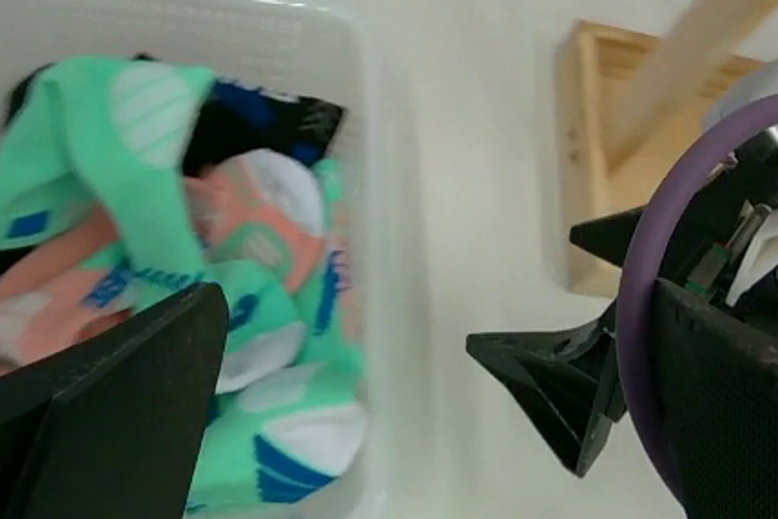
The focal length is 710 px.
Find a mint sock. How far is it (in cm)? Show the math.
Pixel: (285, 438)
Edge pixels: (265, 378), (281, 501)
Size in pixels = sqrt((281 - 265)^2 + (501 - 378)^2) = 124 px
True size ≈ 6.1 cm
Distance = focal length * true size / size in pixels = 710 * 6.1 / 124 = 34.9 cm
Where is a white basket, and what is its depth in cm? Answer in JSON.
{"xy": [19, 20], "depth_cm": 45.1}
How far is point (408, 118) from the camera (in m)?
0.591
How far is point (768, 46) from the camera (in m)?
0.755
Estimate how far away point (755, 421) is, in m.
0.094
